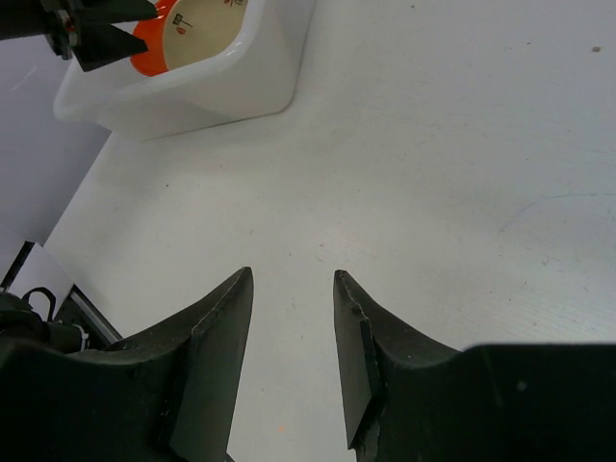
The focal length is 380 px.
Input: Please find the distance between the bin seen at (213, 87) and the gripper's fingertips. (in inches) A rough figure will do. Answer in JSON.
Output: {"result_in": 14}
